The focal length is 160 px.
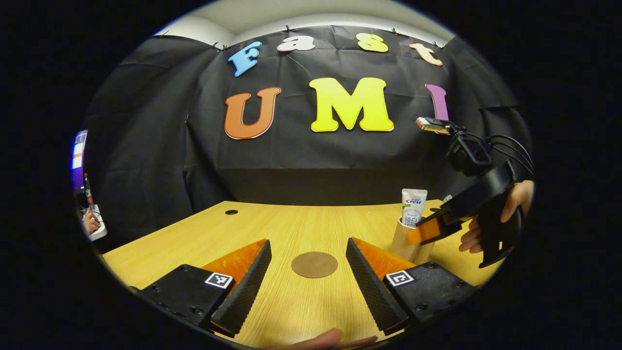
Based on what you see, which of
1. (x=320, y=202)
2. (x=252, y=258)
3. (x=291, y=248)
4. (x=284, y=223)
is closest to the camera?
(x=252, y=258)

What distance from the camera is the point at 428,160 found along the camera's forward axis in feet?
1.820

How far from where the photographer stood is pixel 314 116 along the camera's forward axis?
0.595 meters

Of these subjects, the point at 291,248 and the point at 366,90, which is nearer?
the point at 291,248

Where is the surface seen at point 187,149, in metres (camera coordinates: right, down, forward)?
(-0.649, -0.191, 0.630)

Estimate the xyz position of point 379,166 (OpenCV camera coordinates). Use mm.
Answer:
(290, -70, 592)

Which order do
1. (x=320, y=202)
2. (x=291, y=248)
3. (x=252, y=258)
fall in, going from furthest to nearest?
(x=320, y=202)
(x=291, y=248)
(x=252, y=258)

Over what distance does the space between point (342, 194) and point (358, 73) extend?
0.648 m

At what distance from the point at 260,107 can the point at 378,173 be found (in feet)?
2.020

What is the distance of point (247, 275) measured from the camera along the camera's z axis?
7.9 cm

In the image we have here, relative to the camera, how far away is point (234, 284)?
66 mm

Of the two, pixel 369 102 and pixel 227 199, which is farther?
pixel 227 199

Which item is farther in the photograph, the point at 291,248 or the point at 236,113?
the point at 236,113

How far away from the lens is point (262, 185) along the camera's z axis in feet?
2.174

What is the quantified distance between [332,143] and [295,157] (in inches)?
6.46

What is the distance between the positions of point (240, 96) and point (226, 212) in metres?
0.627

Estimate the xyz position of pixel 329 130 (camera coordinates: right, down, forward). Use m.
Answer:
(0.084, -0.233, 0.592)

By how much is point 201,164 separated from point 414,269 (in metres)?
0.883

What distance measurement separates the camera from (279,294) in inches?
7.62

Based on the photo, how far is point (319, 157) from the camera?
61.7 cm

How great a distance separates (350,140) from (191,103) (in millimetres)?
891

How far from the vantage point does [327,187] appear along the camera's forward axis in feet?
2.084

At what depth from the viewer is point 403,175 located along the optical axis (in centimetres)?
58.6
